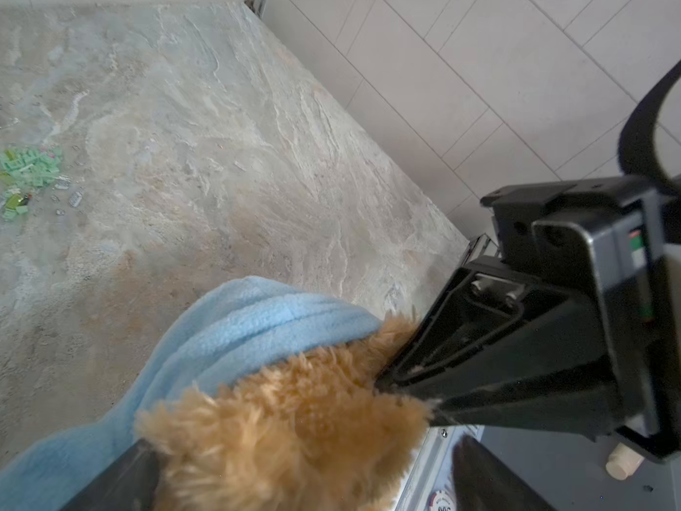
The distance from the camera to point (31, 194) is 0.313 meters.
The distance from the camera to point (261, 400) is 0.106 meters.
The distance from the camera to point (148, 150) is 0.418 meters.
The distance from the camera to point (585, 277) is 0.117 meters.
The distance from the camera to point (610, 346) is 0.117 meters.
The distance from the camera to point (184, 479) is 0.082 meters.
